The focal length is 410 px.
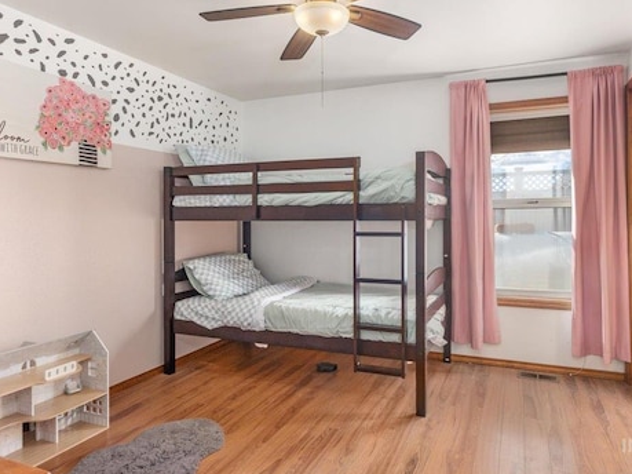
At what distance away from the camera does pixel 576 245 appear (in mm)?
2953

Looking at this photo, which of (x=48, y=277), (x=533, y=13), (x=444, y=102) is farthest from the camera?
(x=444, y=102)

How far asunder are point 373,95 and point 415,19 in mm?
1312

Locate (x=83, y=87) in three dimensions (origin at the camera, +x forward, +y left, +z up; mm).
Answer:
(2894, 1544, 1005)

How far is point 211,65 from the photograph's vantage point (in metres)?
3.34

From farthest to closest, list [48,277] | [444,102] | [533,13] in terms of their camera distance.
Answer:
[444,102] > [48,277] > [533,13]

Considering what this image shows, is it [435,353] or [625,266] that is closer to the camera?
[625,266]

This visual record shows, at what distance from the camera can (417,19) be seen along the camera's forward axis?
243cm

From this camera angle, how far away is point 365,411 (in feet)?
8.76

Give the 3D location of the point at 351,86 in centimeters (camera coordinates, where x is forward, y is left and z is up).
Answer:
(377, -34, 139)

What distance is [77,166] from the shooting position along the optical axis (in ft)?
9.43

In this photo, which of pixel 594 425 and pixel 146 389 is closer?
pixel 594 425

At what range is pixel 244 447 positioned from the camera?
91.2 inches

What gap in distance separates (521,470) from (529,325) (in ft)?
4.98

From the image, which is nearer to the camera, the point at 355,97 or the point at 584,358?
the point at 584,358

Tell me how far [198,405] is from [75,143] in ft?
6.26

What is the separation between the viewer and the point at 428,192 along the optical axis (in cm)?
272

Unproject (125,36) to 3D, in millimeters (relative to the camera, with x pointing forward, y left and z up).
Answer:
(2847, 1253, 1339)

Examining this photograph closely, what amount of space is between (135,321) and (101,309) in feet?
1.00

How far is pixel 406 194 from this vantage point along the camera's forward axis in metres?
2.58

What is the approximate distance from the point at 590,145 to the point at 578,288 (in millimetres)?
1069

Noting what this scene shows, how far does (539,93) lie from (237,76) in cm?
250

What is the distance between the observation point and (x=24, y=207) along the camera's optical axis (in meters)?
2.62
